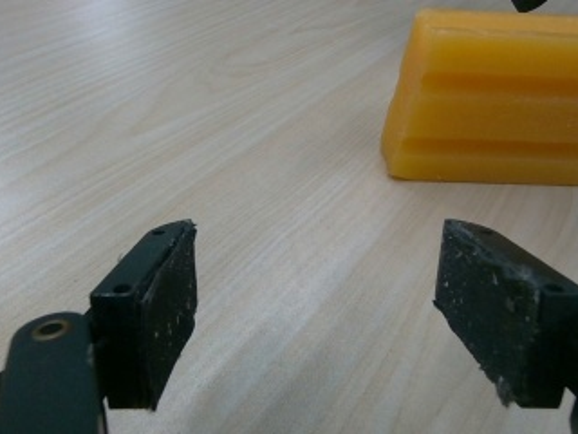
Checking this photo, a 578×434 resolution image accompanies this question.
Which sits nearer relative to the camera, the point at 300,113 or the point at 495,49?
the point at 495,49

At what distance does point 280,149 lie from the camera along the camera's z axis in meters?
0.207

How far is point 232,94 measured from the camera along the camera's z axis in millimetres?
241

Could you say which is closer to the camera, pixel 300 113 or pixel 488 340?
pixel 488 340

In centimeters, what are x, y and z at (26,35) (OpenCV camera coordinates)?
(-18.7, -12.9, 27.4)

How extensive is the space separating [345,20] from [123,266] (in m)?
0.328

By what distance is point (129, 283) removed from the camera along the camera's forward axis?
68 millimetres

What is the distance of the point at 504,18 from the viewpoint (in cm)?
15.6

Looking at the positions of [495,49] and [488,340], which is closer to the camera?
[488,340]

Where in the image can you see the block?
(524,94)

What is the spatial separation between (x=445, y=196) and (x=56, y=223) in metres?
0.176

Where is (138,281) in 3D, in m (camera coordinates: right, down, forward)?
(-0.026, 0.011, 0.068)

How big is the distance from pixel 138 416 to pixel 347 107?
19.6 cm

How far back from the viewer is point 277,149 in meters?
0.207

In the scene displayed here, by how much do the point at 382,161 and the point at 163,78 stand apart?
147mm

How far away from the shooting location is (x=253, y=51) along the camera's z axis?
28.3cm

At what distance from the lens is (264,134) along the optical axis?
8.48 inches

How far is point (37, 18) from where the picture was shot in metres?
0.293
